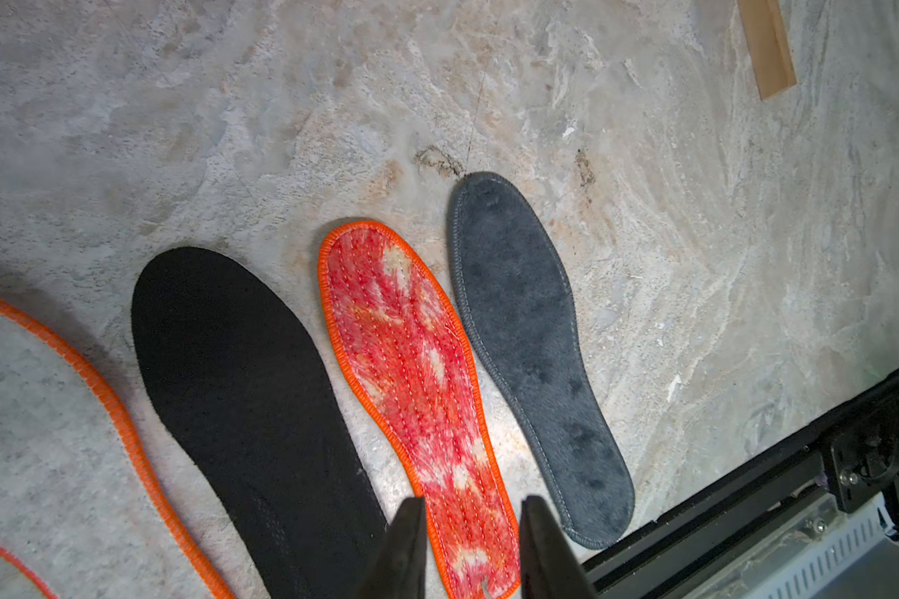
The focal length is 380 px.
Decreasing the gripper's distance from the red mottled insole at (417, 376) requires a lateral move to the left.
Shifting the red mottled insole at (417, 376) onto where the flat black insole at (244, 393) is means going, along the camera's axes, 8.9 cm to the left, 0.3 cm down and 3.0 cm back.
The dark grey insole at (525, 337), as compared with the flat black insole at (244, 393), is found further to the right in the image.
